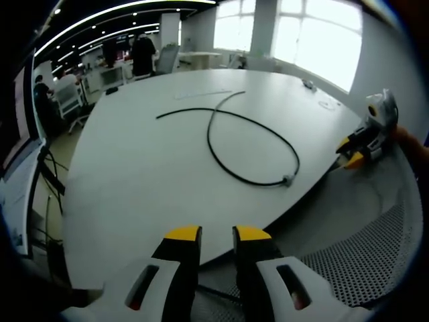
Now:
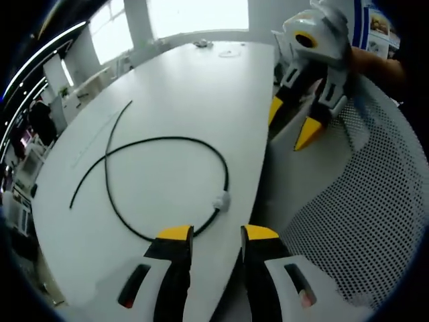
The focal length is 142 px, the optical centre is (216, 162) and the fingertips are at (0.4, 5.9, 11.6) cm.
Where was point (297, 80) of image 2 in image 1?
[362, 133]
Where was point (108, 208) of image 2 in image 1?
[203, 140]
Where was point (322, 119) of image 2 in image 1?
[365, 156]
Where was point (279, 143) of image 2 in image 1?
[335, 172]
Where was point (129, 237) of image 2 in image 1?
[216, 168]
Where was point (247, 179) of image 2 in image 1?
[308, 178]
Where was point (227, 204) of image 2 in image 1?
[290, 182]
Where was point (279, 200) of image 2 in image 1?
[321, 201]
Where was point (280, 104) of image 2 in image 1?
[347, 141]
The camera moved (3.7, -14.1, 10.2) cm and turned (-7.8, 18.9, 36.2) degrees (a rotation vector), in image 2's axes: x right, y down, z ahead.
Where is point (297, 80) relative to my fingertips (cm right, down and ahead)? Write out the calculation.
Same point in image 1: (362, 133)
Lens distortion: too large to triangulate
Estimated depth ≈ 14.9 cm
Right of the camera ≈ 11.2 cm
Down from the camera ≈ -11.4 cm
From the fingertips = (right, down, depth) − fingertips = (11.2, -11.4, 14.9) − (0.4, 5.9, 11.6) = (10.8, -17.3, 3.3) cm
Would closing now pinch that exact spot? no
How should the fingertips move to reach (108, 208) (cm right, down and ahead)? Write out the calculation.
Same point in image 1: (203, 140)
Lens distortion: too large to triangulate
Estimated depth ≈ 23.2 cm
Right of the camera ≈ -23.6 cm
Down from the camera ≈ 10.1 cm
From the fingertips = (right, down, depth) − fingertips = (-23.6, 10.1, 23.2) − (0.4, 5.9, 11.6) = (-24.0, 4.2, 11.6) cm
Would closing now pinch that exact spot? no
